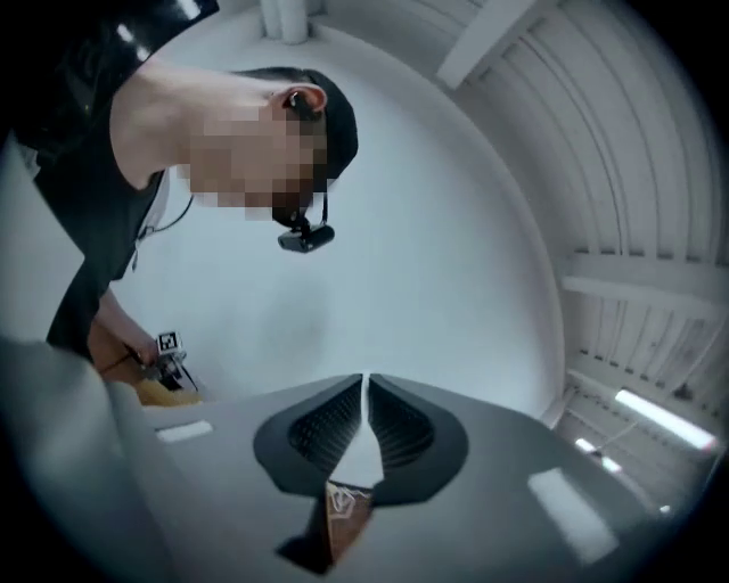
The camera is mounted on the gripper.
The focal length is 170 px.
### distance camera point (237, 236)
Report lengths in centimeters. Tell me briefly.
Point (237, 236) sits 65.1cm from the camera.

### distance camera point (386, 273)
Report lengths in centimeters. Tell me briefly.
Point (386, 273) sits 81.2cm from the camera.

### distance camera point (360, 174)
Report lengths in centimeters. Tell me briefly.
Point (360, 174) sits 69.7cm from the camera.

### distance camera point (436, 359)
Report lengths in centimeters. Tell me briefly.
Point (436, 359) sits 98.9cm from the camera.

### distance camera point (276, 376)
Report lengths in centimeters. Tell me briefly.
Point (276, 376) sits 81.3cm from the camera.

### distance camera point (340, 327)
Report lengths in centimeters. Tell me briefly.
Point (340, 327) sits 82.4cm from the camera.

